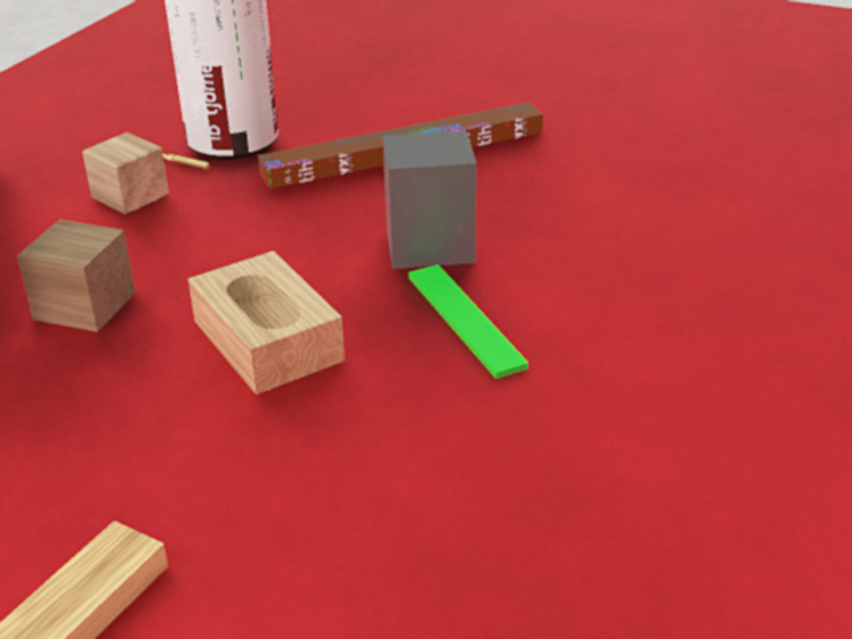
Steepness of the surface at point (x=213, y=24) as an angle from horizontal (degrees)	90
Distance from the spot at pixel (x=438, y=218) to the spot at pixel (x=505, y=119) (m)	0.145
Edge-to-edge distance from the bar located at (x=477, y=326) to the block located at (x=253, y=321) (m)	0.052
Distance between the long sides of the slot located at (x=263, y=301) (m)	0.021
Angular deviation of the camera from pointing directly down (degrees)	55
